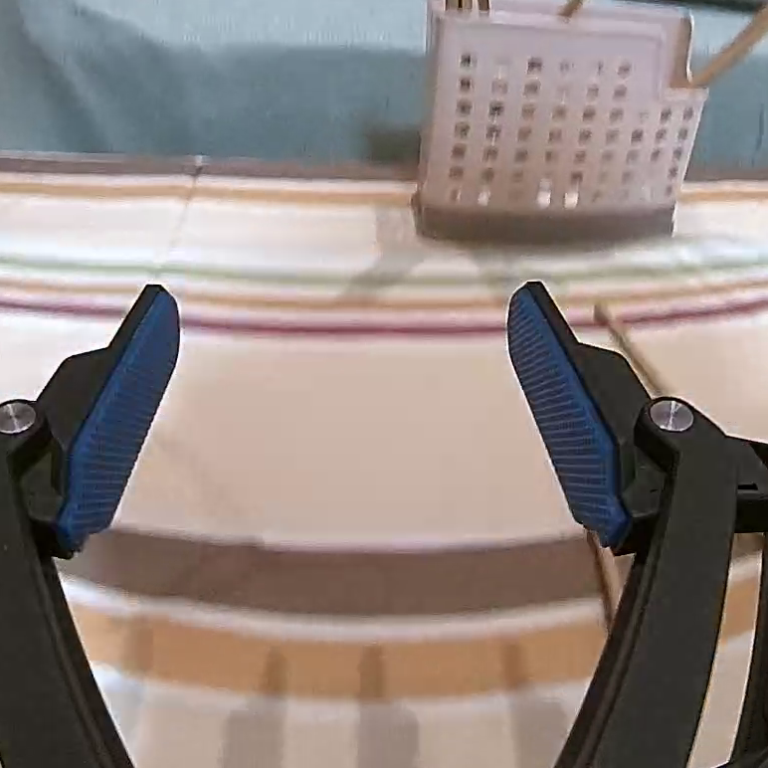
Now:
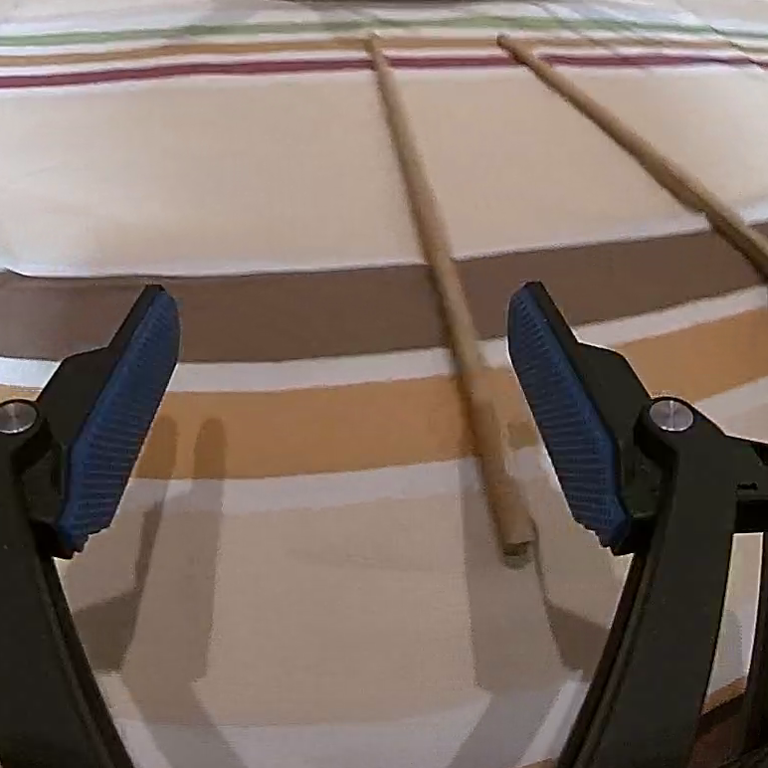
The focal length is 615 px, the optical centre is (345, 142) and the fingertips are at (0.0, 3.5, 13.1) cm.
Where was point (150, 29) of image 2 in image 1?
[324, 273]
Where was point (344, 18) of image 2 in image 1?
[500, 270]
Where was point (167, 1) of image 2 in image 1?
[333, 237]
